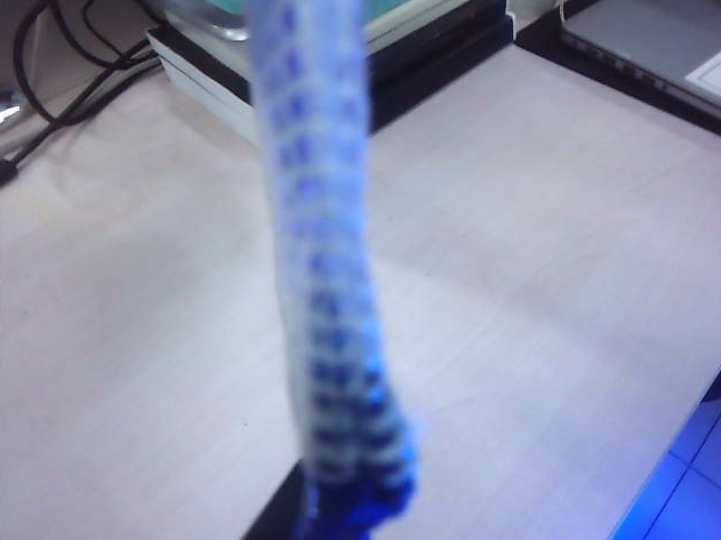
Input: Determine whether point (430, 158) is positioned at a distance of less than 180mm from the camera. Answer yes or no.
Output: no
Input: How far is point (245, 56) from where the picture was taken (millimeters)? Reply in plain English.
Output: About 411mm from the camera.
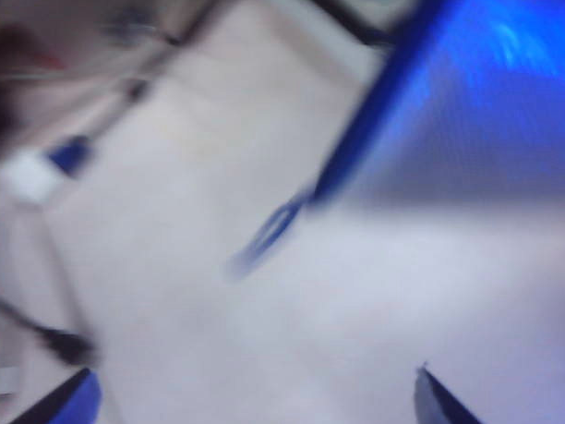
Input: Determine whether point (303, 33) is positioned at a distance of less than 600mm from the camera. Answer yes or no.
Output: yes
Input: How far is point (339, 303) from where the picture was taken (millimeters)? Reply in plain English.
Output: About 305mm from the camera.
